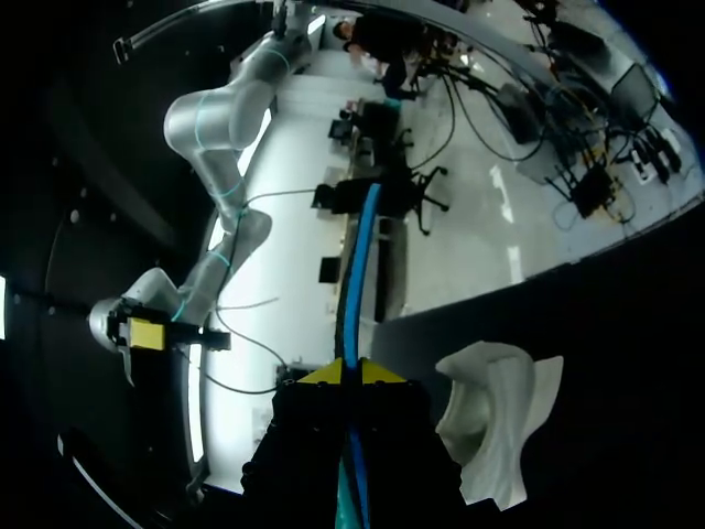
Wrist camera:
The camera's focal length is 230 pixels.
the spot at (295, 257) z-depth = 3205 millimetres
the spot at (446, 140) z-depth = 1843 millimetres
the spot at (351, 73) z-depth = 3586 millimetres
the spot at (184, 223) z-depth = 2676 millimetres
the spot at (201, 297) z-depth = 435 millimetres
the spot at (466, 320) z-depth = 325 millimetres
